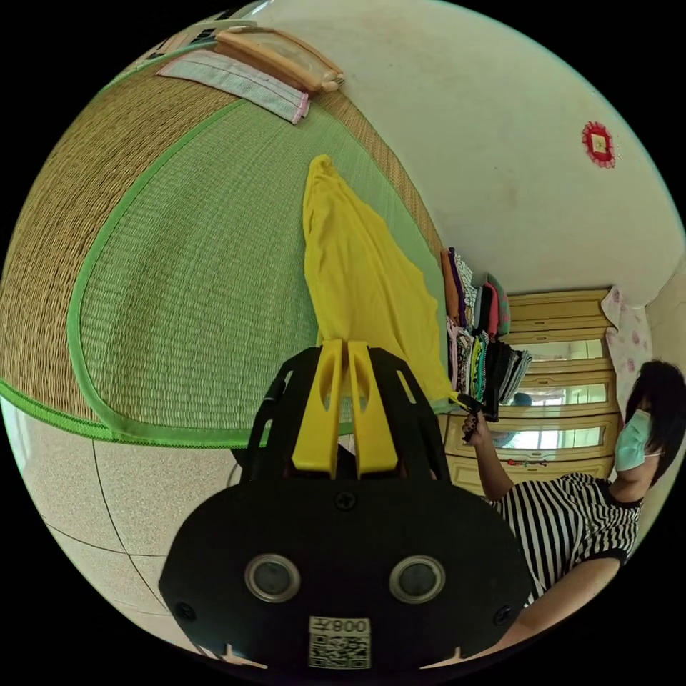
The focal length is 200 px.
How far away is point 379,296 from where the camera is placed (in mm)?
638

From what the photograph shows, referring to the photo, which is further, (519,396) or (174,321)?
(519,396)

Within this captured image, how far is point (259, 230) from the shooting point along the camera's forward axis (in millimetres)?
364

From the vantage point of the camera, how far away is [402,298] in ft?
2.65

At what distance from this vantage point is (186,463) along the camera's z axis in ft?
2.95

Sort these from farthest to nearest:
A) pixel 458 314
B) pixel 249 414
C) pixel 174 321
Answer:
pixel 458 314, pixel 249 414, pixel 174 321

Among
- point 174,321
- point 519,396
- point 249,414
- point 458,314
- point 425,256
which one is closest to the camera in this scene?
point 174,321

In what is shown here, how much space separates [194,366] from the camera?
0.27 m

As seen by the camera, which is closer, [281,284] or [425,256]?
[281,284]

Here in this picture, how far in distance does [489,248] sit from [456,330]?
1077mm

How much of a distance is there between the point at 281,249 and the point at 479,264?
2524 millimetres

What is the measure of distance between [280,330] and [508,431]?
128.44 inches

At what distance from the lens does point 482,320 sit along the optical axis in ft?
6.68

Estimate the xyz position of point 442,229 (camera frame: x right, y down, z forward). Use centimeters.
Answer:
(98.1, -120.2, 168.5)

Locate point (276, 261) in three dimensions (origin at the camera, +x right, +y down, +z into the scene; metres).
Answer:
(-0.149, -0.188, 0.400)

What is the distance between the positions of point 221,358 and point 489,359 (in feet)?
8.07

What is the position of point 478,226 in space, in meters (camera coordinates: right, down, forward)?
(1.299, -1.185, 1.497)

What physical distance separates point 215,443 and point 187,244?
343 mm

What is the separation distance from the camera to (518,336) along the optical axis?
222.8 centimetres

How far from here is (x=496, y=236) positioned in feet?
4.99

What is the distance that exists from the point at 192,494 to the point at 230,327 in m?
1.40

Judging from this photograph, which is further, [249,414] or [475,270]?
[475,270]

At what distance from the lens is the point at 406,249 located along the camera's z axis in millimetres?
968
